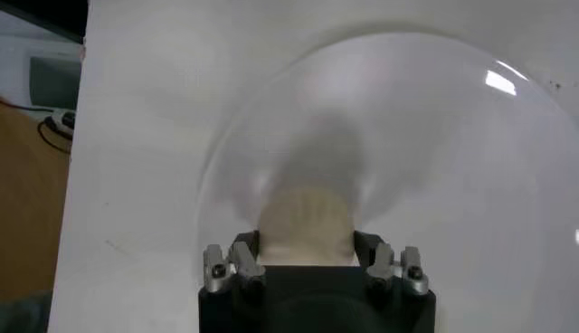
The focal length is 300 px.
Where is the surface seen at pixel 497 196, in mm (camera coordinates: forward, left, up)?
(245, -170, -24)

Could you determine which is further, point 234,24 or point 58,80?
point 58,80

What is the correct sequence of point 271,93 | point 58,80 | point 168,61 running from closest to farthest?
point 271,93 < point 168,61 < point 58,80

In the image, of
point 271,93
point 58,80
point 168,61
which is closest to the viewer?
point 271,93

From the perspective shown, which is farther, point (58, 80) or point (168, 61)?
point (58, 80)

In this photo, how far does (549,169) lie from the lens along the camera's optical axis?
0.795 feet

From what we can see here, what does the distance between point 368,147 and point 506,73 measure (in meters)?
0.115

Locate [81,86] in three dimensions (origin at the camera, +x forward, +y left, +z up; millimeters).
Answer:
(250, 180, 69)

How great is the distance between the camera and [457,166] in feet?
0.801

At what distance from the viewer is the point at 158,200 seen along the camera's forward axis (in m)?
0.248

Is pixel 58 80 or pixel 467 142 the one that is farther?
pixel 58 80

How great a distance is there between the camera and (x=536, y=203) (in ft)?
0.802

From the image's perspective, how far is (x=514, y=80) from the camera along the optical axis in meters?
0.224

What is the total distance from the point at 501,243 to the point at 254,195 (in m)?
0.210

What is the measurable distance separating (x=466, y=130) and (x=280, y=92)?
0.155 meters

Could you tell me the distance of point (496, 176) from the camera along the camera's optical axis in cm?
24.5

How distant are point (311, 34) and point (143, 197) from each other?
0.198 metres

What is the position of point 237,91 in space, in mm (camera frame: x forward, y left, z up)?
(250, 47, 64)

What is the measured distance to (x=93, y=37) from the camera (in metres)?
0.251

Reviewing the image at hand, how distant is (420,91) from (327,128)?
0.257ft

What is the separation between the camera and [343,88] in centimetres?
23.2

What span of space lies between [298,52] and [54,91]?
2.583 ft

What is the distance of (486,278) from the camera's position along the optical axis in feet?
0.807
